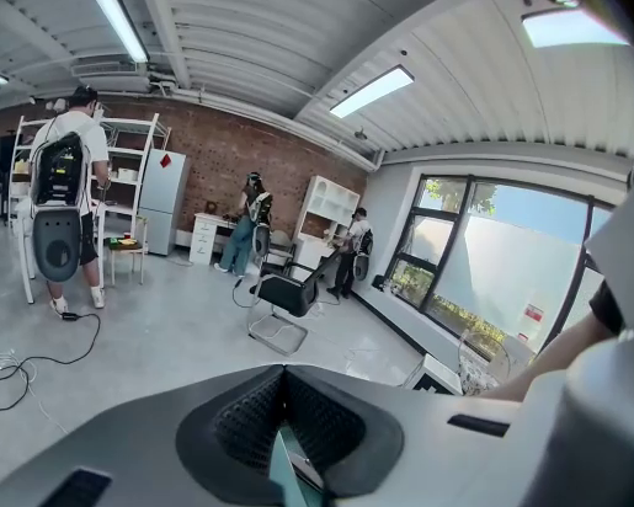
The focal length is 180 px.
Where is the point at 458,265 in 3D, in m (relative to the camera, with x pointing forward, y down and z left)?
(2.403, 0.124, -2.028)

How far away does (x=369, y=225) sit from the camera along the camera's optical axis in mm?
3397

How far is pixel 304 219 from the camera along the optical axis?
3.424m

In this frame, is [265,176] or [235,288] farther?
[265,176]

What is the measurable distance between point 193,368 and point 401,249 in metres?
3.437

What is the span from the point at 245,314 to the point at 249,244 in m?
1.099

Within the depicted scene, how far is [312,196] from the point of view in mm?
3324

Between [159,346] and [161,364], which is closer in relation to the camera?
[161,364]

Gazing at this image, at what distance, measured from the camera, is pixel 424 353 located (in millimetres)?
2162

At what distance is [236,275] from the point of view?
255.3cm

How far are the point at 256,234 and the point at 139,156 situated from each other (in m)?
2.330

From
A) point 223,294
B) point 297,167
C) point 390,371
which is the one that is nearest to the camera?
point 390,371

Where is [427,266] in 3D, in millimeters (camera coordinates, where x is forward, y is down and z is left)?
(2794, 174, -1755)

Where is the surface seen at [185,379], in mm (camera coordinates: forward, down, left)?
(796, 762, 779)

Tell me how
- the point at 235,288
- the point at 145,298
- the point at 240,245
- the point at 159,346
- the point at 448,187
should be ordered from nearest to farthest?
the point at 159,346 < the point at 145,298 < the point at 235,288 < the point at 240,245 < the point at 448,187

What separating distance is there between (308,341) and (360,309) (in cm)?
160.1

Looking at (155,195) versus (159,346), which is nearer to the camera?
(159,346)

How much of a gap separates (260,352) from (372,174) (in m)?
4.018

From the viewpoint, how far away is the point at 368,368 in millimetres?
1568

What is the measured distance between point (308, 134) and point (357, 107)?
1213mm

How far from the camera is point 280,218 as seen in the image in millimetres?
3421

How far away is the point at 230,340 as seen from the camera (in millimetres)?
1300

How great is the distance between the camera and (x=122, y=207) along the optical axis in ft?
6.049
